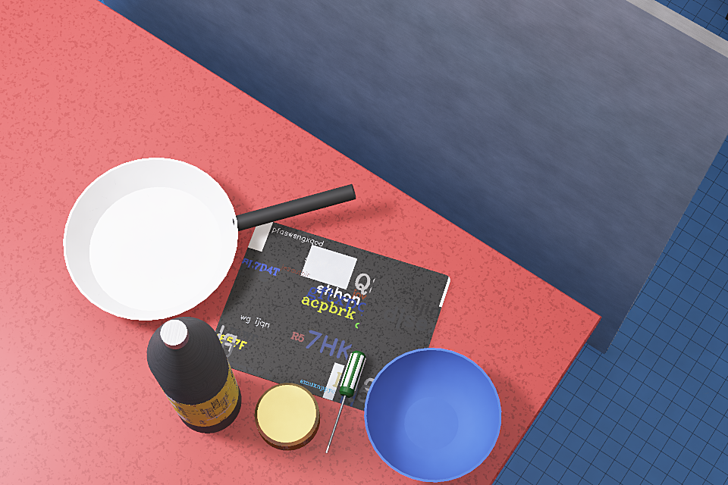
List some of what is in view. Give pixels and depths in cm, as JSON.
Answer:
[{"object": "can", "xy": [287, 416], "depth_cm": 170.3}, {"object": "pan", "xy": [162, 236], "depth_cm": 183.1}]

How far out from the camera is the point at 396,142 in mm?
2444

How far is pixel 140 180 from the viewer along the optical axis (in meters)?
1.848

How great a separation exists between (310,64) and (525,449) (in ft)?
2.915

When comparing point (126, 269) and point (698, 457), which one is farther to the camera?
point (698, 457)

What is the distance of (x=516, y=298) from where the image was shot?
1794 millimetres

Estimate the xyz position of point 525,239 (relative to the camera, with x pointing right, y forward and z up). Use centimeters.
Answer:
(30.3, 244.8, 0.6)

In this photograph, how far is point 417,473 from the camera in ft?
5.495

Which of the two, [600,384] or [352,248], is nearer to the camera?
[352,248]

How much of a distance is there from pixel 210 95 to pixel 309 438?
54.0 cm

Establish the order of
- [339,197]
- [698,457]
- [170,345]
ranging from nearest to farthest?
[170,345]
[339,197]
[698,457]

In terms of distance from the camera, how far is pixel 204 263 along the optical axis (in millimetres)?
1815

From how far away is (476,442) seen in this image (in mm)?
1700

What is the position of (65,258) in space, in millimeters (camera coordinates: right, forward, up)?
(-407, 1778, -21)

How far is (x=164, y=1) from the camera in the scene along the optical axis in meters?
2.573

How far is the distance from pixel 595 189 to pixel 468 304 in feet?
1.372

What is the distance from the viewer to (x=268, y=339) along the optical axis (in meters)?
1.775

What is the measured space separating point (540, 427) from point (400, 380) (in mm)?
985
